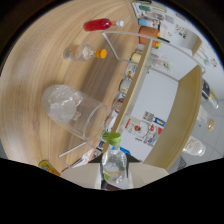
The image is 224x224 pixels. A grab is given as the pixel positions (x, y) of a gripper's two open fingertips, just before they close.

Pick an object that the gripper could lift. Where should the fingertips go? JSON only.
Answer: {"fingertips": [[78, 65], [98, 42]]}

